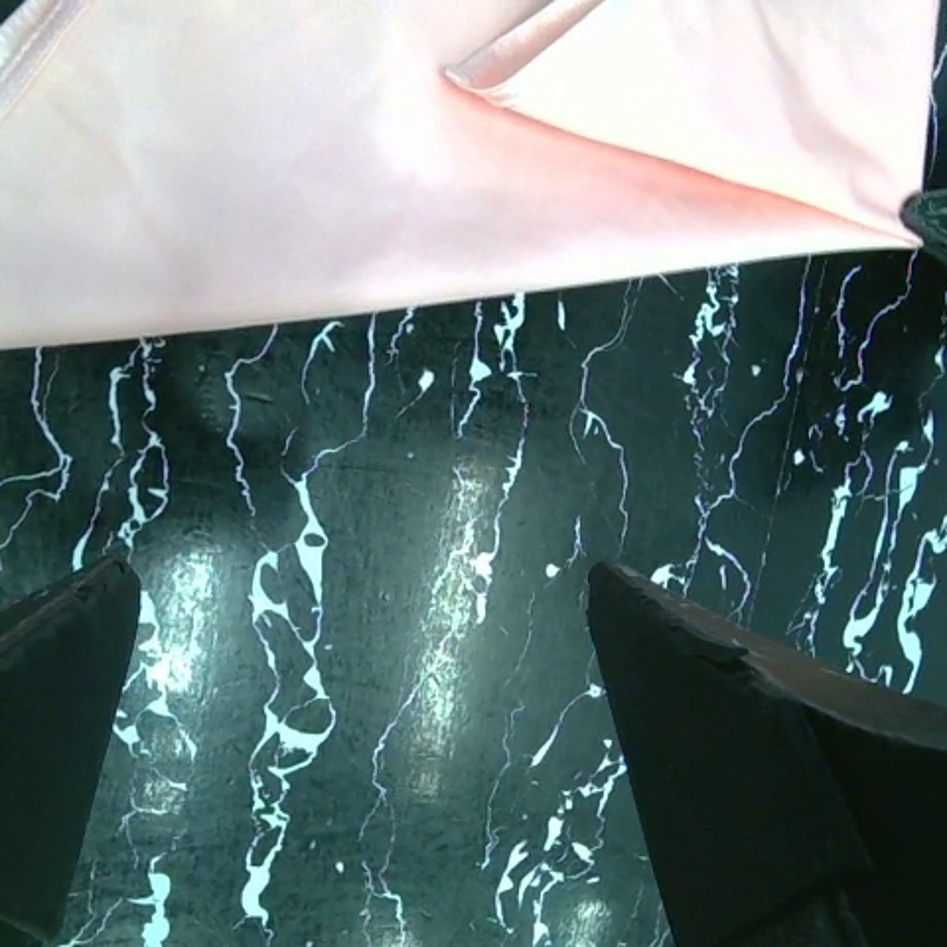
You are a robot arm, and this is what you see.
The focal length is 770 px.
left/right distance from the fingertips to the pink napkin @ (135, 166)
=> 6.6 cm left
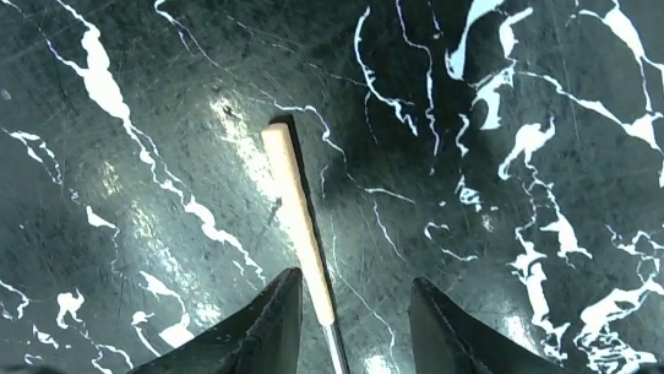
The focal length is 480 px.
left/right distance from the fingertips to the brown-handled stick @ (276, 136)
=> 2.4 cm left
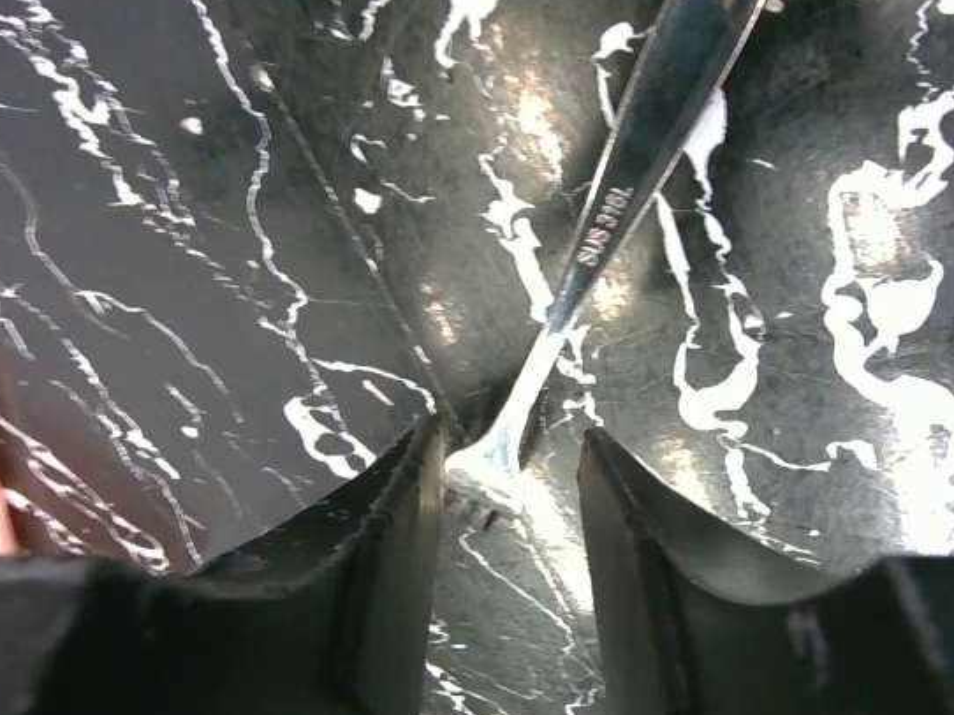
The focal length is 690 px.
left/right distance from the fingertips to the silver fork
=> 3.5 cm right
